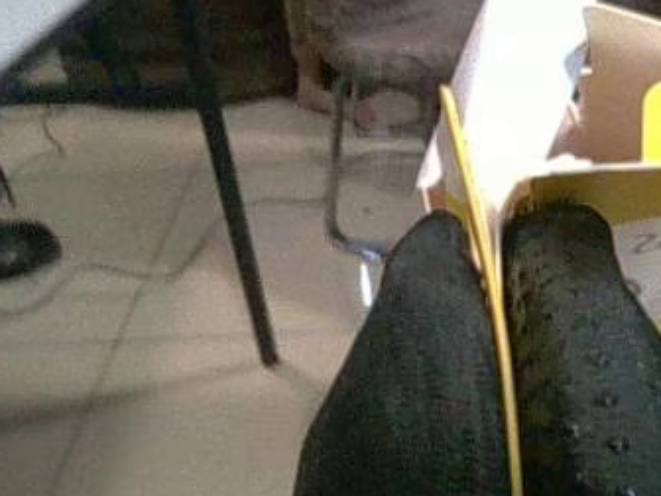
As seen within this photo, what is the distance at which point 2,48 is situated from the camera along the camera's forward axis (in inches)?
20.78

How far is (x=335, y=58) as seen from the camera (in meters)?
1.207

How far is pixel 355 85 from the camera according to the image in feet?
3.970

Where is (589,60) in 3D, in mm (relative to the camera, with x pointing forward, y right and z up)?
(118, 40, 29)

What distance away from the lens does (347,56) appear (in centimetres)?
119.1

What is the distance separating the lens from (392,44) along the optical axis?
1.166 meters

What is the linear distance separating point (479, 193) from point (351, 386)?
0.030m

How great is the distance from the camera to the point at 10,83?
0.524 meters

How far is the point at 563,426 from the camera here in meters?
0.061

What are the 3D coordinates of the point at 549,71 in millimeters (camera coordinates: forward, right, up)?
(111, 32, 25)

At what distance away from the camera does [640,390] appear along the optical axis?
61 mm

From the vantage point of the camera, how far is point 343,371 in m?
0.071

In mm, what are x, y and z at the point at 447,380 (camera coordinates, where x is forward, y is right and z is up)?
(63, 9, -10)
